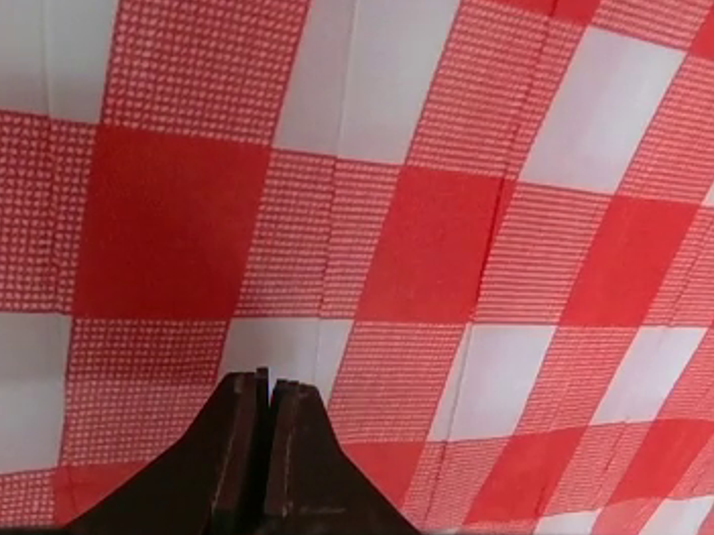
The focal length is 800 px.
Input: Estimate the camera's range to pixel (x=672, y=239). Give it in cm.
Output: Approx. 19.6 centimeters.
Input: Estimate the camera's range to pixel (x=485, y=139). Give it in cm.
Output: Approx. 15.7 centimeters.
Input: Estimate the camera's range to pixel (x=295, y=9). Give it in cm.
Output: Approx. 12.8 centimeters.
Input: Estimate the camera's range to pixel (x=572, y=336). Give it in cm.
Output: Approx. 19.8 centimeters.
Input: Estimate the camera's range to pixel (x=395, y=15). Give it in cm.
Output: Approx. 13.6 centimeters.
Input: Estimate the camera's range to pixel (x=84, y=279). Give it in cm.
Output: Approx. 13.3 centimeters.
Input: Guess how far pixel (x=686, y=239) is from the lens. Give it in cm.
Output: Approx. 19.8 centimeters.
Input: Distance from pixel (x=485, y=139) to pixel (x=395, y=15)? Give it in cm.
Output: Approx. 3.3 centimeters.
